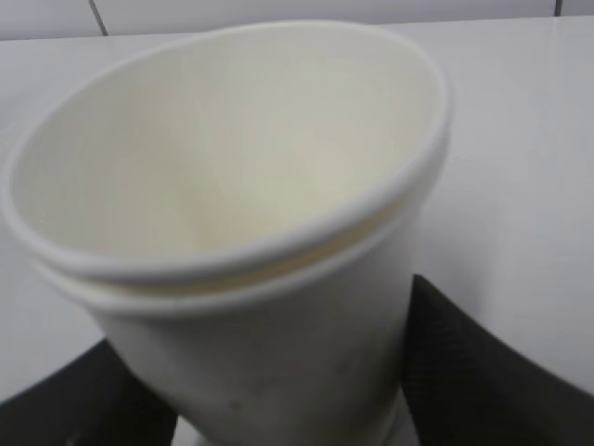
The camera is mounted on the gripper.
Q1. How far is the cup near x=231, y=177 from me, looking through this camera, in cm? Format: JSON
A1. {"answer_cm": 11.9}

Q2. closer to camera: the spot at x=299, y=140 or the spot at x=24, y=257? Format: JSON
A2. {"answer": "spot at x=299, y=140"}

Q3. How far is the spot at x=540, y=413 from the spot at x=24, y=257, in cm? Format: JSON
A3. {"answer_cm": 21.0}

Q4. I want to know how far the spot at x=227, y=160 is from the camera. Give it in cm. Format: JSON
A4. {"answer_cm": 11.6}

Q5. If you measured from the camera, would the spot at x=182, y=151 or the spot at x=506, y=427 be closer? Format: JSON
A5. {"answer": "spot at x=506, y=427"}

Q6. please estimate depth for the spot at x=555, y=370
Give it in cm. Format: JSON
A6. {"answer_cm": 12.1}

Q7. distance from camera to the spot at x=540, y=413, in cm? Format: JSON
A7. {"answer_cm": 6.4}

